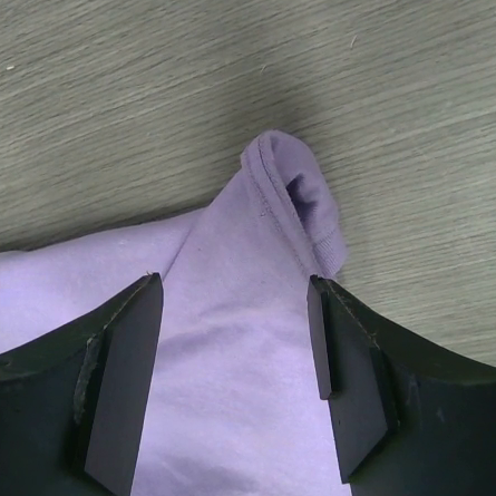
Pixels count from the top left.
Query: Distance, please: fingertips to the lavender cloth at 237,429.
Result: 12.6 cm
